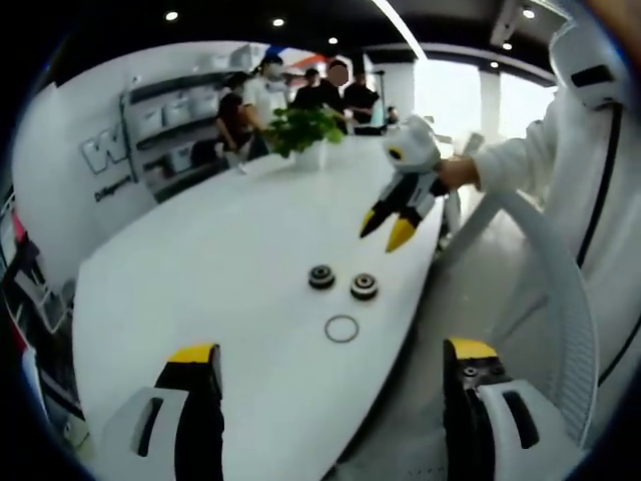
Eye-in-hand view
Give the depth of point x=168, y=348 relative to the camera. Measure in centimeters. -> approximately 23.7 centimeters
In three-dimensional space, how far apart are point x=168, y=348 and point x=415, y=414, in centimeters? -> approximately 35.4 centimeters
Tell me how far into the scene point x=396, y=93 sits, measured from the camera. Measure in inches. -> approximately 159.6 inches
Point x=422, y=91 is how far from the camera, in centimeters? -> approximately 369.8 centimeters
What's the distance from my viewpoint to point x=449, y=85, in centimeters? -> approximately 326.4 centimeters
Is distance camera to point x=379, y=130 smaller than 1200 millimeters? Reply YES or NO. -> NO
